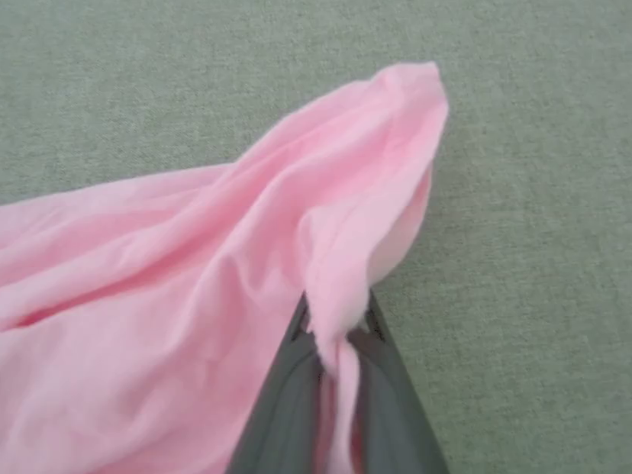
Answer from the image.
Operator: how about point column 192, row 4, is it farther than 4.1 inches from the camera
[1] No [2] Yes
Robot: [2]
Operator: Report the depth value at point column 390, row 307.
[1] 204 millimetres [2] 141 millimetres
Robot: [2]
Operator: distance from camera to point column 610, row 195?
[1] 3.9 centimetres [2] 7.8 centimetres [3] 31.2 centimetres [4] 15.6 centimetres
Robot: [4]
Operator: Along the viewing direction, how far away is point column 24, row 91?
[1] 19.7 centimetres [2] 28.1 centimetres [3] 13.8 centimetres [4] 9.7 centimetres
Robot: [1]
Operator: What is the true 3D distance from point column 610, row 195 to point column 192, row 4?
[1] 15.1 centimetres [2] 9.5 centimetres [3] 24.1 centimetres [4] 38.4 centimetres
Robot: [3]
